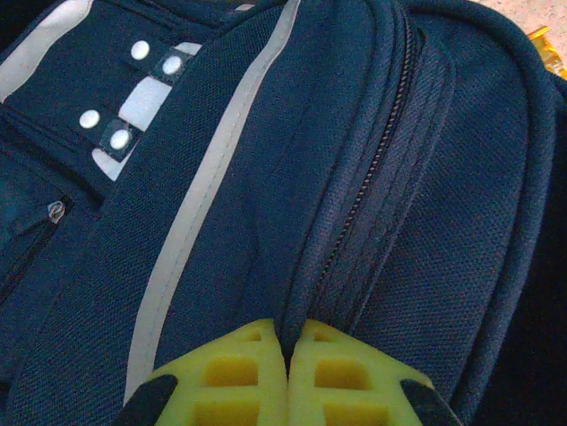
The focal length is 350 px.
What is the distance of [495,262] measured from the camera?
0.083 metres

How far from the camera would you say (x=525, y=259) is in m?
0.081

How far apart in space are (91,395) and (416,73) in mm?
137

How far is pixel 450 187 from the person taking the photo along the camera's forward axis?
0.091 metres

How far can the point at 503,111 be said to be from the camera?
9.4 centimetres

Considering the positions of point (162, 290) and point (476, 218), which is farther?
point (162, 290)

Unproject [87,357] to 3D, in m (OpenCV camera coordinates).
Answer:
(-0.067, 0.049, 0.117)

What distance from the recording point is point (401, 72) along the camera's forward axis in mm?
84

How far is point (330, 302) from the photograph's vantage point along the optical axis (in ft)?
0.280

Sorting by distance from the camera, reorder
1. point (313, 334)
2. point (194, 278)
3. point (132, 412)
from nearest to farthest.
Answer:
point (132, 412) < point (313, 334) < point (194, 278)

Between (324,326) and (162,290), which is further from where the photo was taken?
(162,290)

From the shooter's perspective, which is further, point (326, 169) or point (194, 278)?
point (194, 278)

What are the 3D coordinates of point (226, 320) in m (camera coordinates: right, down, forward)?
(-0.018, 0.034, 0.109)

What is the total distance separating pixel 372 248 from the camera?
0.085 m

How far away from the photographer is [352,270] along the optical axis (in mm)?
85

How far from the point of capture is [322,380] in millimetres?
69

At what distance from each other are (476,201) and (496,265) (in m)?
0.016

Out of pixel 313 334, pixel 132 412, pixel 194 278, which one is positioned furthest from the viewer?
pixel 194 278

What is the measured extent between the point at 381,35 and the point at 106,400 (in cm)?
13.5

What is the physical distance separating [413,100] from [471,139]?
0.072 ft

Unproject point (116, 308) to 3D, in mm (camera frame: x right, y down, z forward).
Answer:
(-58, 33, 120)

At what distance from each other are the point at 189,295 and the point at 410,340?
0.068 metres

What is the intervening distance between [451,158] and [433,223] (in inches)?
0.76
